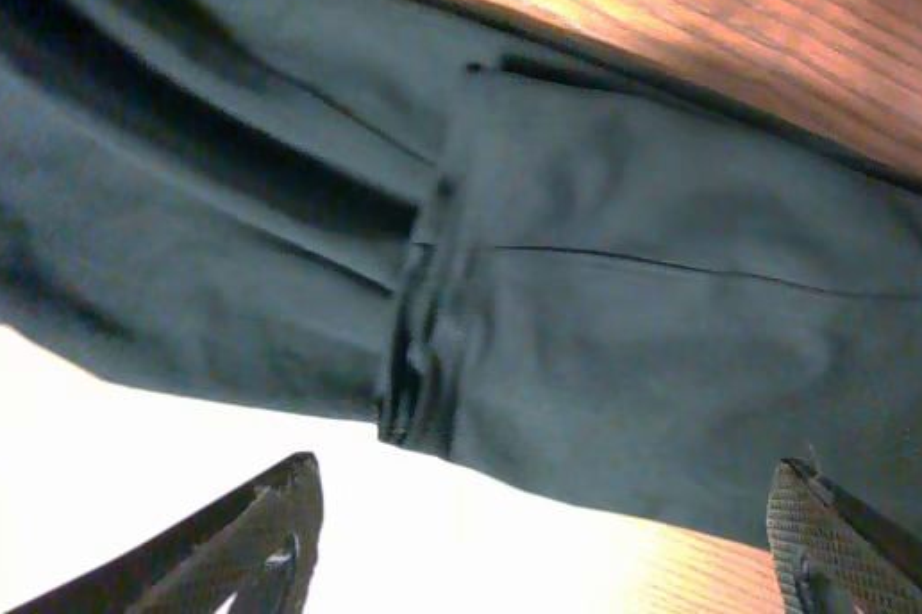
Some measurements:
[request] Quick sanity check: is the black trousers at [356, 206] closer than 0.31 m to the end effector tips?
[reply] yes
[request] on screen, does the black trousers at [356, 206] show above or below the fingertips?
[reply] above
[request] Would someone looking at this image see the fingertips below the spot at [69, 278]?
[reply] yes
